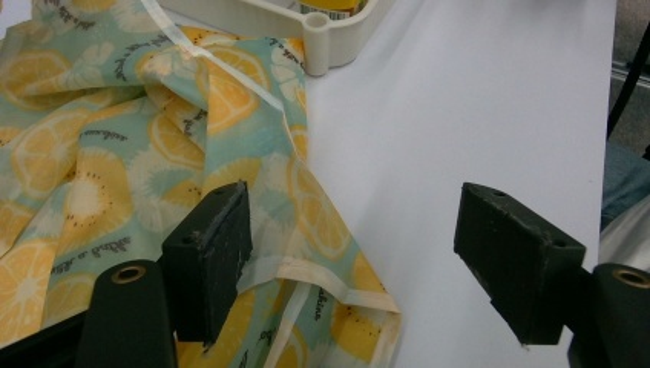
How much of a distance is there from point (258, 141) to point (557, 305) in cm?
10.8

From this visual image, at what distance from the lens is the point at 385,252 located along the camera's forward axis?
168 millimetres

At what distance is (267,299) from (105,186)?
0.086m

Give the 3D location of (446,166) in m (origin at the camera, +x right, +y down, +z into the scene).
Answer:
(0.071, -0.010, 0.193)

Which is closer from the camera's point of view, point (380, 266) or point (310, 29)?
point (380, 266)

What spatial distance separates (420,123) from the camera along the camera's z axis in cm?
20.7

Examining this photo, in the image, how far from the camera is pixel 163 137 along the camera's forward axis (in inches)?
6.04

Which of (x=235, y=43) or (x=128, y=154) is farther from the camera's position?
(x=235, y=43)

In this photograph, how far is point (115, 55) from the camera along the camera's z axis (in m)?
0.157

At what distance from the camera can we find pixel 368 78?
0.735ft

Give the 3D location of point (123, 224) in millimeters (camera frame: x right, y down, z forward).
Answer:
(-80, 16, 132)

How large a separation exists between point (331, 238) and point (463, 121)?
12.4cm

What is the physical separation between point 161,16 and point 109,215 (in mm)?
108

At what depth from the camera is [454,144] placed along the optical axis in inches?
7.87

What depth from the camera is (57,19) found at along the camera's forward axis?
18.6cm

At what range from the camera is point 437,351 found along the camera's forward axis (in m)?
0.147

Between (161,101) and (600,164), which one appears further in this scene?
(600,164)

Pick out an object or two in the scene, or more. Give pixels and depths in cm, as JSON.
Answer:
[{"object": "bag", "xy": [154, 154], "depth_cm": 14.4}, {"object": "white drawstring", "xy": [250, 85], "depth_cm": 15.4}]
